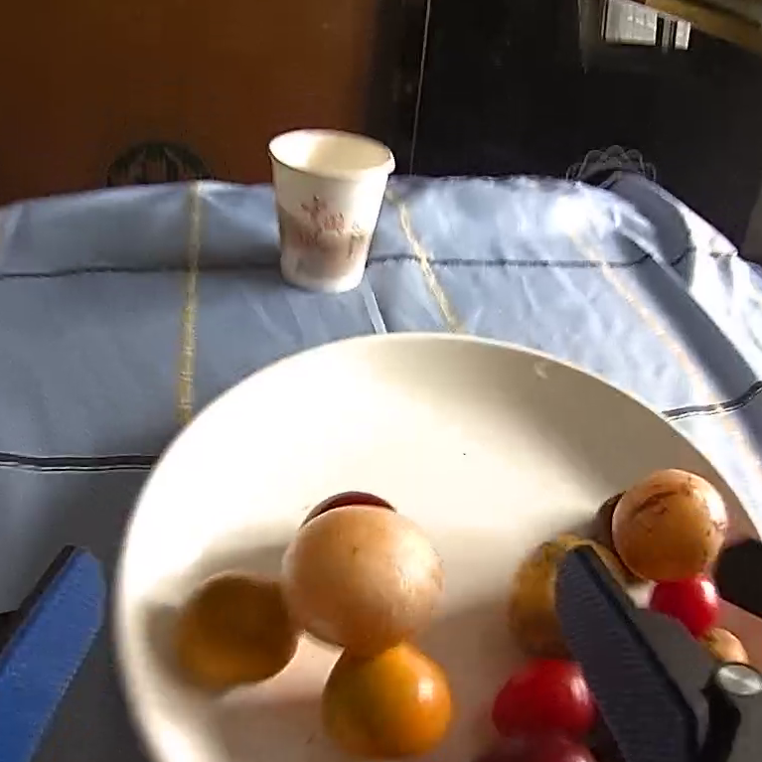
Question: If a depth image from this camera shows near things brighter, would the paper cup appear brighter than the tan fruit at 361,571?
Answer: no

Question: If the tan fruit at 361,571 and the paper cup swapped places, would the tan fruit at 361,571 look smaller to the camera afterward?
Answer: yes

